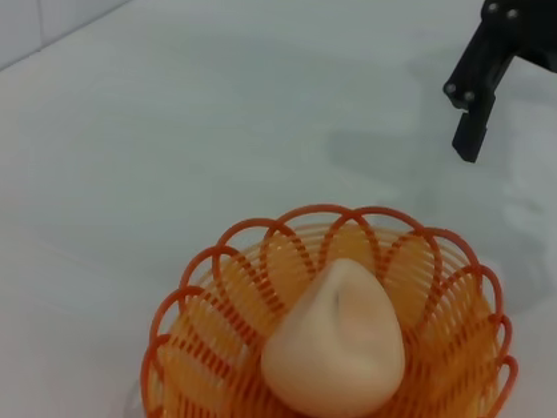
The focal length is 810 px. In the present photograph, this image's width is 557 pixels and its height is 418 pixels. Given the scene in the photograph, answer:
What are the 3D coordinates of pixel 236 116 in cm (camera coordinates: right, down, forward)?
(-2.9, -6.3, 55.2)

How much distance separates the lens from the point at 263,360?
324 mm

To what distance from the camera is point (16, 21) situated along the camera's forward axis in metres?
0.58

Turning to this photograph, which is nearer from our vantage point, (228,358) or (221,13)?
(228,358)

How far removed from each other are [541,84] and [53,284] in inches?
16.14

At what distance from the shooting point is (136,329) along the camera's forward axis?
14.69 inches

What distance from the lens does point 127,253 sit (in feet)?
1.37

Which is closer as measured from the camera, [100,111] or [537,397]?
[537,397]

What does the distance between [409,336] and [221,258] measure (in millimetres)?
90

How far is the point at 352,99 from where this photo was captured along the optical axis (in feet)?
1.92

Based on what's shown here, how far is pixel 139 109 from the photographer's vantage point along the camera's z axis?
54.9 centimetres

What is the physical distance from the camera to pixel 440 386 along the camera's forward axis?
12.96 inches

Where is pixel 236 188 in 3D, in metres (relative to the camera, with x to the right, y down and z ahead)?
(-0.025, -0.012, 0.478)

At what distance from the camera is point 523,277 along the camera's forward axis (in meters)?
0.43

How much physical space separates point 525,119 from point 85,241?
325 mm

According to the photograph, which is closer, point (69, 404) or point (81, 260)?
point (69, 404)

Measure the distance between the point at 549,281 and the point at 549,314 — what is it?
0.088ft
